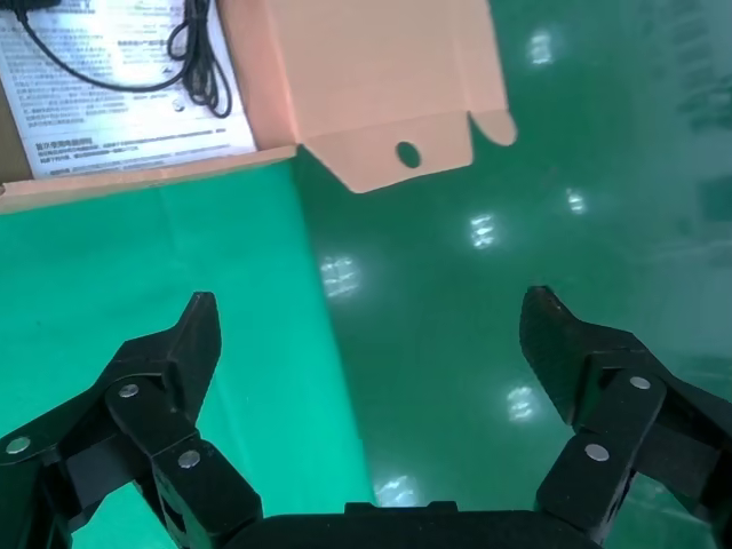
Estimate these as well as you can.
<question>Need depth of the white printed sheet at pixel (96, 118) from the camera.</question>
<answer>11.6in.</answer>
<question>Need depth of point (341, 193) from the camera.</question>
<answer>16.6in.</answer>
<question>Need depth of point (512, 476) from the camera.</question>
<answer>21.8in.</answer>
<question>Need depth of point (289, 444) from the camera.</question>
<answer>14.7in.</answer>
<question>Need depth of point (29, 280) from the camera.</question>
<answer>10.6in.</answer>
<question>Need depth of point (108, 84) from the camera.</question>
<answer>11.8in.</answer>
